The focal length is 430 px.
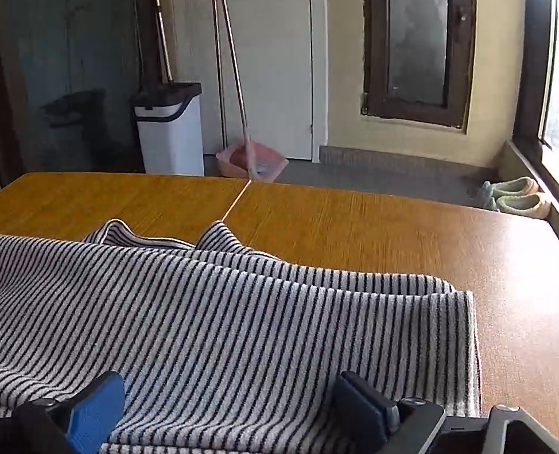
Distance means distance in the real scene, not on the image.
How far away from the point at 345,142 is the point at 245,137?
45.3cm

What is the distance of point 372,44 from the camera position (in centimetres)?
161.6

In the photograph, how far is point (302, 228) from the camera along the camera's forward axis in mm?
288

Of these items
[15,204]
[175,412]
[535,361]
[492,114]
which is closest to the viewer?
[175,412]

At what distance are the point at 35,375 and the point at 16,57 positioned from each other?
3.723 ft

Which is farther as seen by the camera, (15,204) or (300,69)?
(300,69)

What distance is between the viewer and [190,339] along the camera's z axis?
0.498 ft

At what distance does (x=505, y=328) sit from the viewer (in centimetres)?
20.3

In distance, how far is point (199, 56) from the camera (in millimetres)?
1698

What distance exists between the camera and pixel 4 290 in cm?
16.5

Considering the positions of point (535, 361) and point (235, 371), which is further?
point (535, 361)

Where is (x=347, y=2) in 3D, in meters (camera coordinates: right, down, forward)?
(0.293, -0.912, 1.542)

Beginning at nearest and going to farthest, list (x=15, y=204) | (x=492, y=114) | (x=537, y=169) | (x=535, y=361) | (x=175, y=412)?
(x=175, y=412) → (x=535, y=361) → (x=15, y=204) → (x=537, y=169) → (x=492, y=114)

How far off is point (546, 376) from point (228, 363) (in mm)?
156

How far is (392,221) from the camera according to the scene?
0.973ft

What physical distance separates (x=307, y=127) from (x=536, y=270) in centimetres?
162.9

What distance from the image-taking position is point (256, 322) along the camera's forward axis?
155 millimetres

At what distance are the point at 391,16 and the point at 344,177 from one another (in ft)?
2.336

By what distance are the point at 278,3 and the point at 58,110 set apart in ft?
3.098

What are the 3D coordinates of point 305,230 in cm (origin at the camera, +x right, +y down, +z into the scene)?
(1.7, 0.2, 28.4)

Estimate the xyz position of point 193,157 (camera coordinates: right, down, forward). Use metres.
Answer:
(-0.316, -0.264, 1.561)

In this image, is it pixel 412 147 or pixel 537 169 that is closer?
pixel 537 169

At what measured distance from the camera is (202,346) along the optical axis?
15.0 centimetres
